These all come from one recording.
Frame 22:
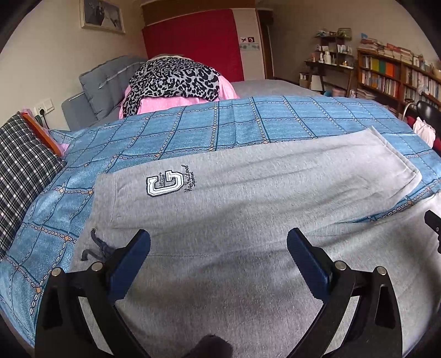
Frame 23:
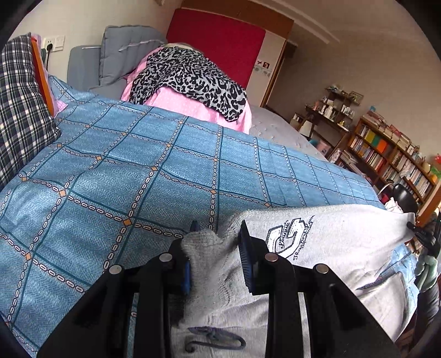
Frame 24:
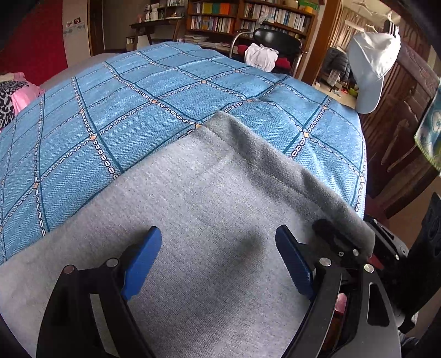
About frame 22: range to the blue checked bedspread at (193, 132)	465 millimetres
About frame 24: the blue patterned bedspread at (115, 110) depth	257 millimetres
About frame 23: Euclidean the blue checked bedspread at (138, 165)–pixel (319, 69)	4513 millimetres
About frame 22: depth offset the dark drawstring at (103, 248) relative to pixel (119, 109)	-959 millimetres
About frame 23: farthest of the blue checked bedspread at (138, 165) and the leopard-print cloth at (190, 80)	the leopard-print cloth
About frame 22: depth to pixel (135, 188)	276 millimetres
